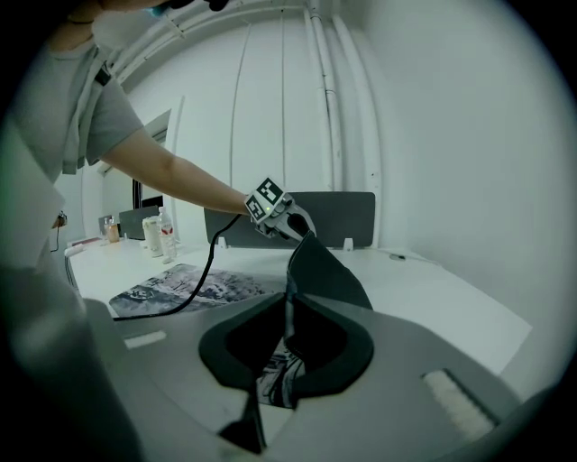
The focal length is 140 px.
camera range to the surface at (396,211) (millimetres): 612
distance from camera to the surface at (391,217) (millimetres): 620
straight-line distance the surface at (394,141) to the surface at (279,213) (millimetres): 760
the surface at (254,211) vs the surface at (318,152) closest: surface at (254,211)
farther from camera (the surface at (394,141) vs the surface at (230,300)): surface at (394,141)
